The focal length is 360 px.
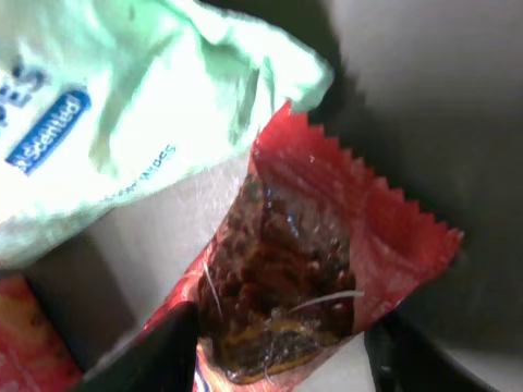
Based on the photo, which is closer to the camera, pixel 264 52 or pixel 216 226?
pixel 264 52

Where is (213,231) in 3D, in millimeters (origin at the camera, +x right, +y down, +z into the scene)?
(-13, 10, 101)

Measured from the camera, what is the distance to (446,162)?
73 millimetres

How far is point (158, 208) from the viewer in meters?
0.10

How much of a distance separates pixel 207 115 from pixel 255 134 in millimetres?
11

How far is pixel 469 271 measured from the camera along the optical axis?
0.262ft

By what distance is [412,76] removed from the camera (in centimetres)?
6.9

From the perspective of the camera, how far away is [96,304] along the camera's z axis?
13.0cm

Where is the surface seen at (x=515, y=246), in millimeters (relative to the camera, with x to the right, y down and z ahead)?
(56, 11, 74)

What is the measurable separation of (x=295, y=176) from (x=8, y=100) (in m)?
0.05

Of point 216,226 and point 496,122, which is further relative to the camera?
point 216,226

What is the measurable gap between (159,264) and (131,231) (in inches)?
0.52

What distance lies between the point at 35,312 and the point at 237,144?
0.11 metres

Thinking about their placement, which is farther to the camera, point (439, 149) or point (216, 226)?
point (216, 226)

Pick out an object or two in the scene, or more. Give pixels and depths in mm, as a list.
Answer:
- green wipes pack (95, 120): 57 mm
- red snack packet (302, 261): 73 mm

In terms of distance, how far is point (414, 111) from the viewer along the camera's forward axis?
0.07m

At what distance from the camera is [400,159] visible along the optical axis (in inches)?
3.00

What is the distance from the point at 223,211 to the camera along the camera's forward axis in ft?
0.32
